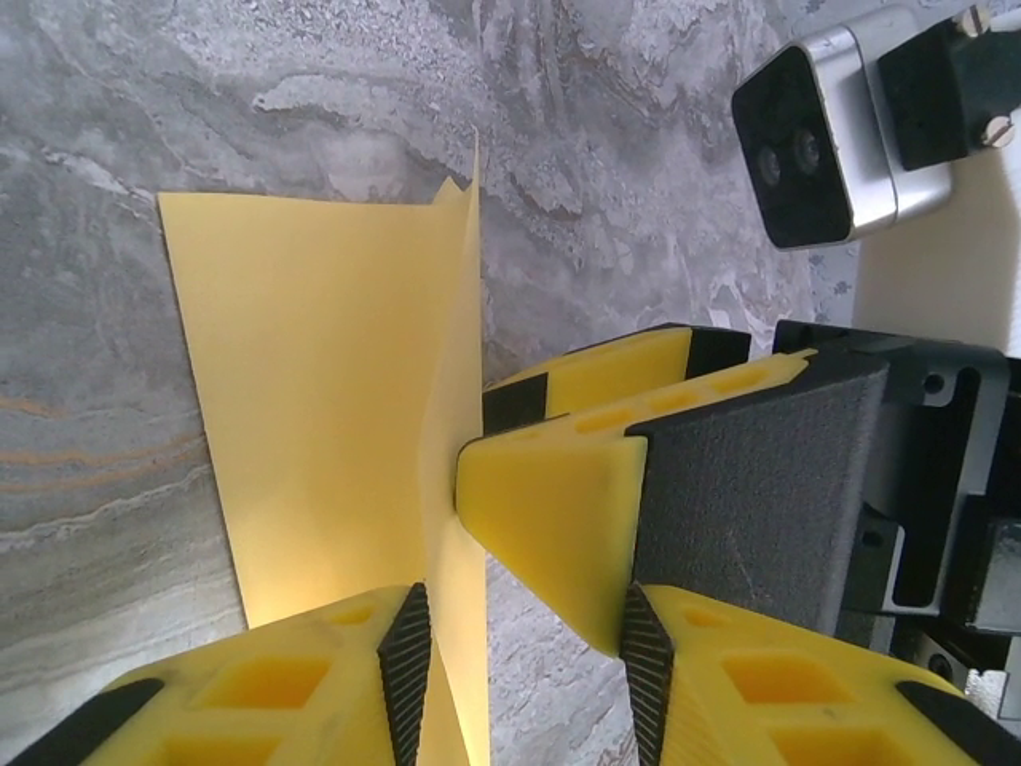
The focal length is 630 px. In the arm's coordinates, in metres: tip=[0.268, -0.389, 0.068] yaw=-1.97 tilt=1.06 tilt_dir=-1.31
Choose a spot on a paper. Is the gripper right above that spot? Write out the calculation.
Paper: pixel (331, 311)
Where the gripper would land: (307, 579)
Offset right in the image ≈ 0.001 m
Offset up in the image ≈ 0.054 m
Image right, in the arm's axes = (cos(yaw), sin(yaw)) = (cos(-1.97), sin(-1.97)) = (-0.389, -0.921)
Image up, in the arm's axes = (-sin(yaw), cos(yaw)) = (0.921, -0.389)
Move = offset right × image right + offset up × image up = 0.001 × (-0.389, -0.921) + 0.054 × (0.921, -0.389) = (0.049, -0.022) m
Target = tip + move = (0.268, -0.389) + (0.049, -0.022) = (0.317, -0.411) m
Distance to move = √(0.049² + (-0.022)²) = 0.054 m
Lined up (within 0.02 m)? 0.054 ≥ 0.02, so no
